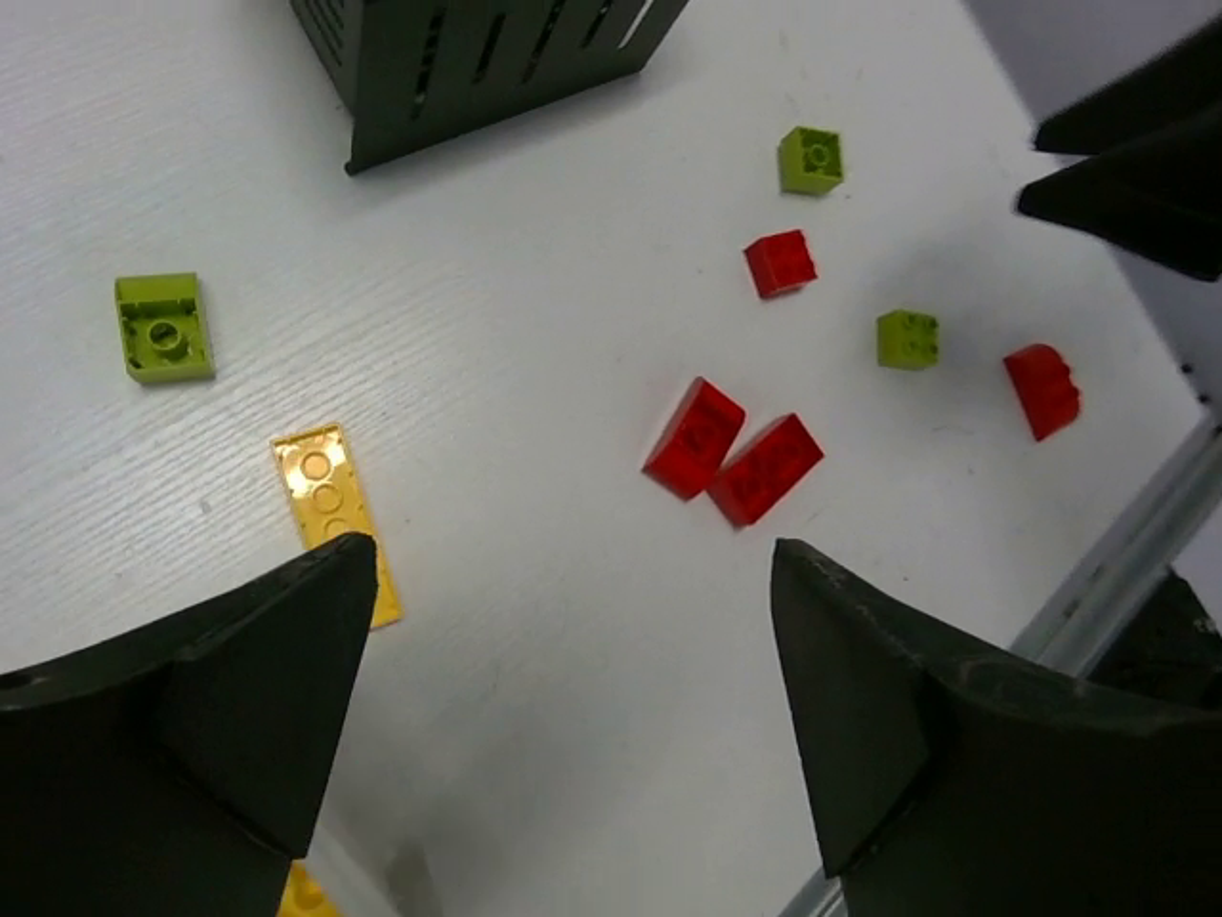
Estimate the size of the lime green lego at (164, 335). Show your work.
Real size ~ 4.5 cm
Edges: (155, 276), (171, 380)
Apparent size = sqrt((171 - 155)**2 + (380 - 276)**2) = 105 px
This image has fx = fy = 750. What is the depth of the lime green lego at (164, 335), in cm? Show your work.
Distance from the camera = focal length * real size / apparent size = 750 * 4.5 / 105 = 32.1 cm
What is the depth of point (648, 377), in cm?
42.0
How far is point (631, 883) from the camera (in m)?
0.383
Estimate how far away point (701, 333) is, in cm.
43.5
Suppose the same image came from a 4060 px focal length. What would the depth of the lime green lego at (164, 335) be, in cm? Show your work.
Distance from the camera = focal length * real size / apparent size = 4060 * 4.5 / 105 = 174.0 cm
